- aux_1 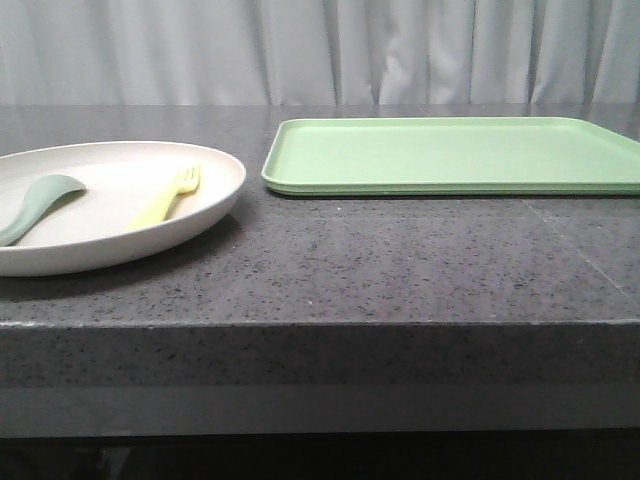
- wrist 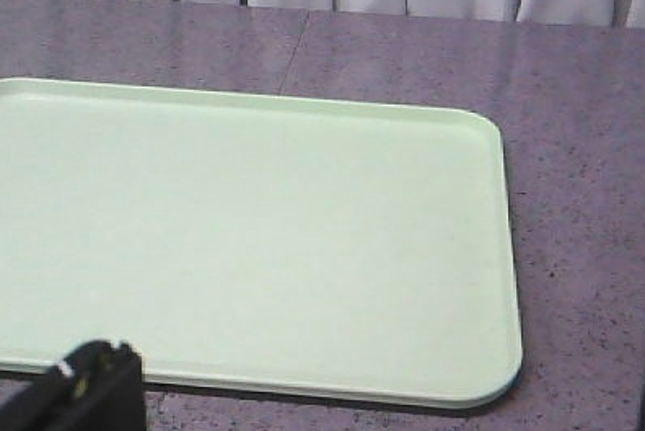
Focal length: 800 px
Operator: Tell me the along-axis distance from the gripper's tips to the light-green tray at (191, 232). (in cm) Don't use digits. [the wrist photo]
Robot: thirty-two centimetres
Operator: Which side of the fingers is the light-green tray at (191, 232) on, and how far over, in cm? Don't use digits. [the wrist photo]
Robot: left eleven centimetres
